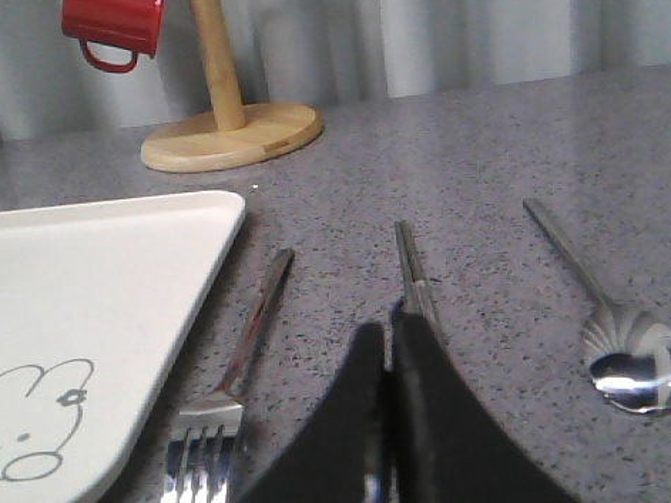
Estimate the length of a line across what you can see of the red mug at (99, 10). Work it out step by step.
Actual size ≈ 6.6 cm
Edge pixels: (63, 4), (159, 22)
Size in pixels = sqrt((159 - 63)^2 + (22 - 4)^2) = 98 px
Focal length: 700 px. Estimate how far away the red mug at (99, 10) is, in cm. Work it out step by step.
Depth = focal length * actual size / size in pixels = 700 * 6.6 / 98 = 47.1 cm
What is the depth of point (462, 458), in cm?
7.4
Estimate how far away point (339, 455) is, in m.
0.07
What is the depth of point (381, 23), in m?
0.64
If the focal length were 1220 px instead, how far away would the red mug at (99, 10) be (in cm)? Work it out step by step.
Depth = focal length * actual size / size in pixels = 1220 * 6.6 / 98 = 82.2 cm
